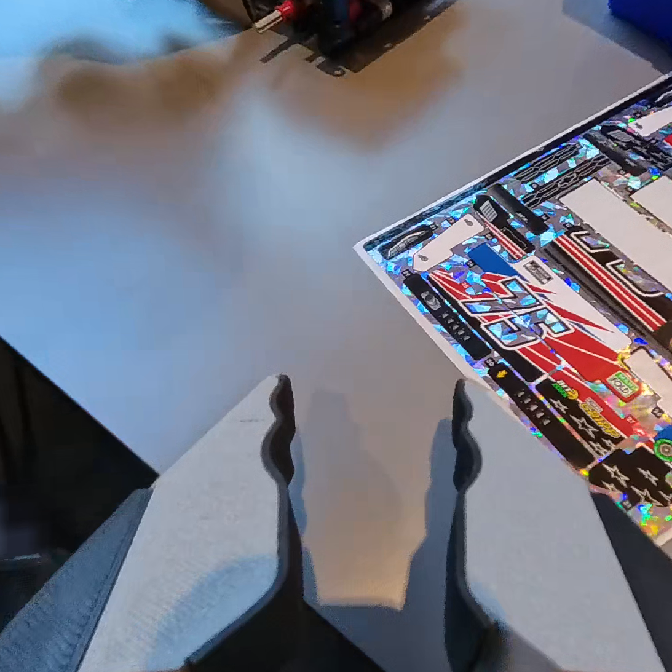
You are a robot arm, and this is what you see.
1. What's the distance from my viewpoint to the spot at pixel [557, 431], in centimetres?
16.4 centimetres
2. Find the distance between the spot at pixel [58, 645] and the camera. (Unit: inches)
2.4 inches
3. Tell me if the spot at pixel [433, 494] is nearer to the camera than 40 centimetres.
Yep
